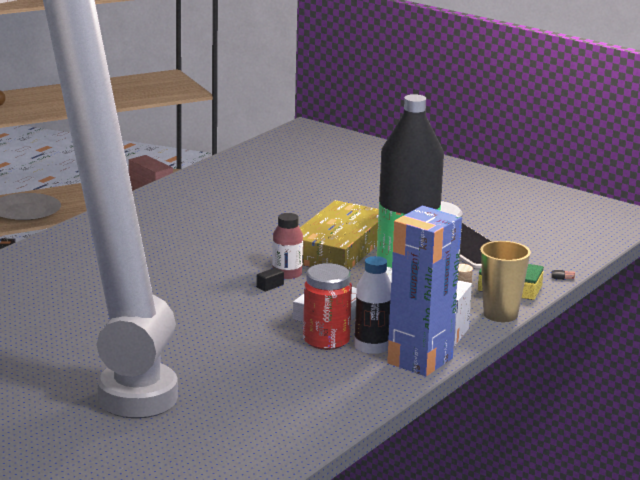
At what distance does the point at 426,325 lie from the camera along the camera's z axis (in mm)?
2362

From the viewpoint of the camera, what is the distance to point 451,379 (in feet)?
7.877

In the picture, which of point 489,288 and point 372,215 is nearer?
point 489,288

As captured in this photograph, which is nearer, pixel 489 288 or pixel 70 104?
pixel 70 104

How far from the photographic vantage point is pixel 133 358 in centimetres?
223.6

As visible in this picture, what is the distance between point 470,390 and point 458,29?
2.224 ft

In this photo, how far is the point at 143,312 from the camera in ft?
7.329

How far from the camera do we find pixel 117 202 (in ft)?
7.148

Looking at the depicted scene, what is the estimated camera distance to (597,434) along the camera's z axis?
3.163 metres

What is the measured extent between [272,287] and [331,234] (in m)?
0.147

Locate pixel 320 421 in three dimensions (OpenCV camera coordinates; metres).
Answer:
(0.001, 0.230, 2.271)

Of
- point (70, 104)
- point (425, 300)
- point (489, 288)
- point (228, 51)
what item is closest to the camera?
point (70, 104)

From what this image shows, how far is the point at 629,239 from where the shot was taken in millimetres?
2838

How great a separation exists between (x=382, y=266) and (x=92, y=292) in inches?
18.05

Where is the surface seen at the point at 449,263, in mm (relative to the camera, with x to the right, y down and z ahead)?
(170, 31, 2362)

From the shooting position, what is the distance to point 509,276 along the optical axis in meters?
2.513

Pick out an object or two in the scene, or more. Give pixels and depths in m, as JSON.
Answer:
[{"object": "bottle", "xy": [373, 307], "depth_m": 2.421}, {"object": "block", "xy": [270, 279], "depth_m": 2.619}]

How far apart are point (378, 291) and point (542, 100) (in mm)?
735
